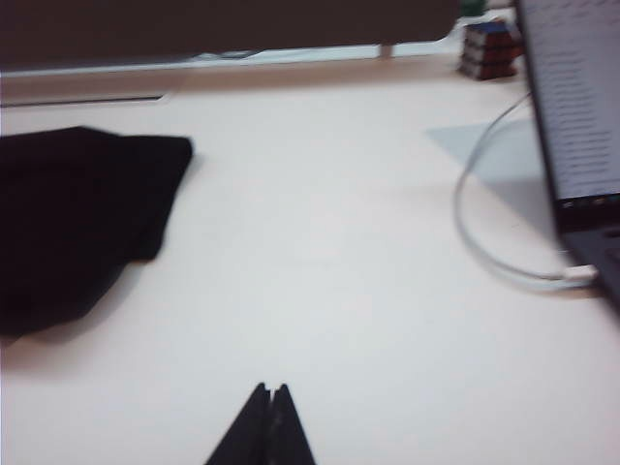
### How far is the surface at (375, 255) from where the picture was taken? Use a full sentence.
The camera is separated from the surface at (375, 255) by 320 millimeters.

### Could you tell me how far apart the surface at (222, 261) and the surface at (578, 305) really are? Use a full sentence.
The 3D distance between the surface at (222, 261) and the surface at (578, 305) comes to 237 millimeters.

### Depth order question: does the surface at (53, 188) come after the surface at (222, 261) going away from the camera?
yes

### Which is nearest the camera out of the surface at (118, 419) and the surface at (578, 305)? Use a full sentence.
The surface at (118, 419) and the surface at (578, 305) differ in depth, and the closer of them is the surface at (118, 419).

